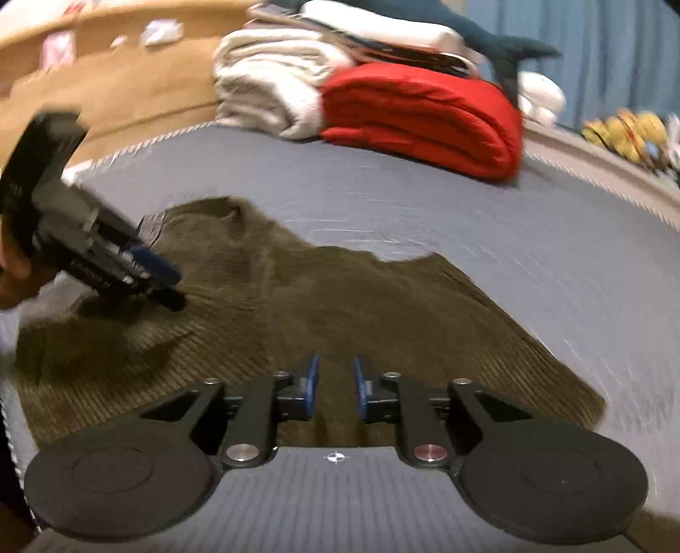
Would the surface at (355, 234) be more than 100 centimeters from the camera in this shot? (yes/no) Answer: no
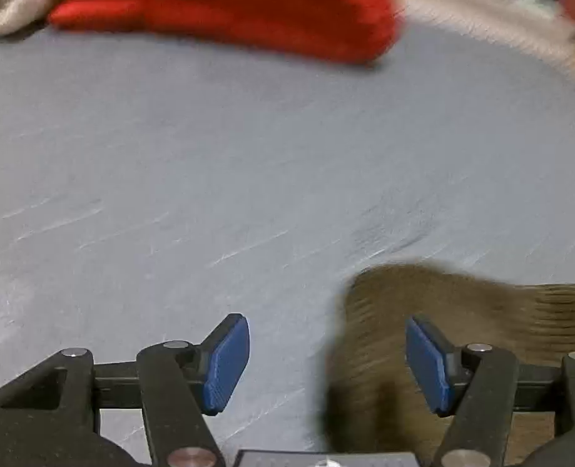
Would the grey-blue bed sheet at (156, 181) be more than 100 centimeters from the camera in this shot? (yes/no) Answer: no
